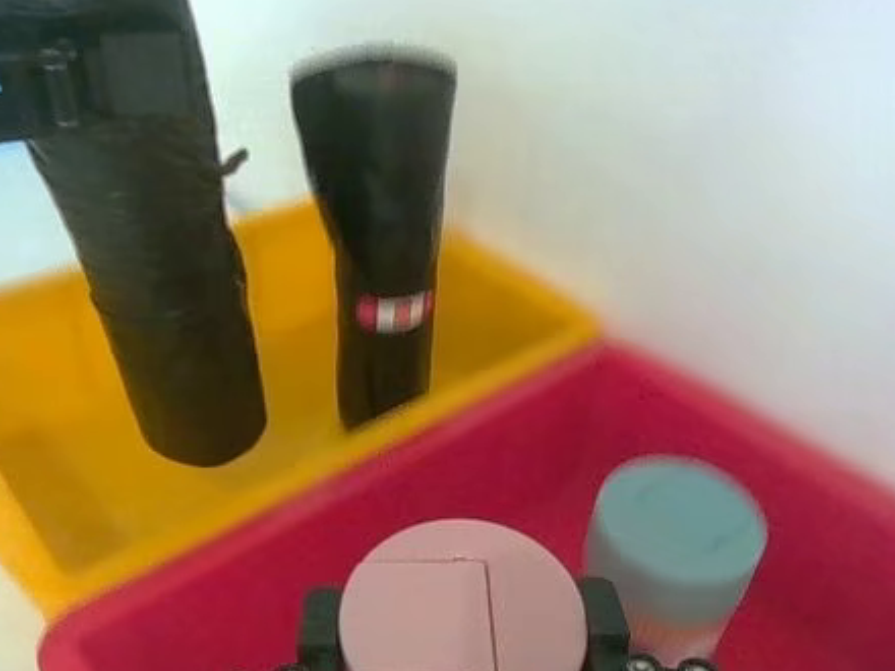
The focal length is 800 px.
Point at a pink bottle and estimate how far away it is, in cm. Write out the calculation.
Pixel: (462, 633)
Edges: (344, 658), (585, 640)
Size in pixels = sqrt((585 - 344)^2 + (658 - 640)^2) = 242 px
True size ≈ 4.5 cm
Depth = focal length * true size / size in pixels = 800 * 4.5 / 242 = 14.9 cm
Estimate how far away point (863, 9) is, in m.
0.237
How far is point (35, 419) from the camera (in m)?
0.371
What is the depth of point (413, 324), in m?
0.337
